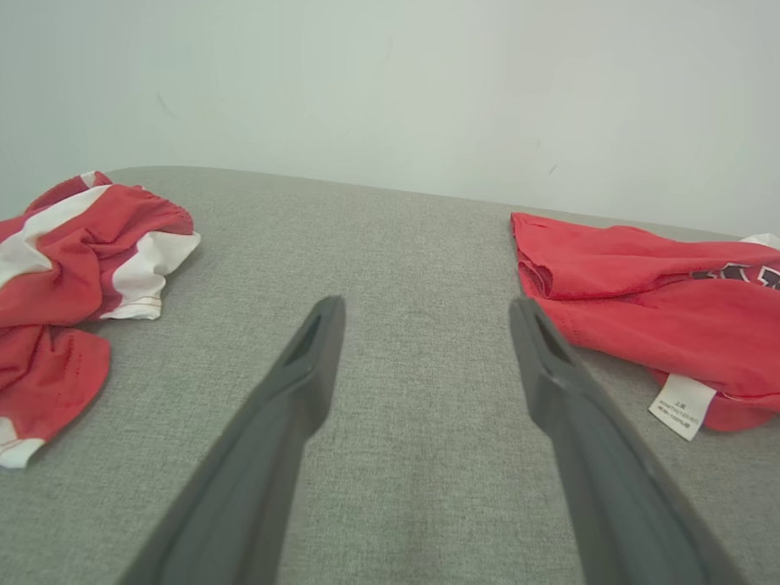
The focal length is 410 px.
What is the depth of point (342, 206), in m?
0.395
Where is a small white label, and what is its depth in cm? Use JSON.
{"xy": [681, 403], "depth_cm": 23.0}
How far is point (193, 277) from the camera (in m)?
0.272
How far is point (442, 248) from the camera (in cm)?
33.9
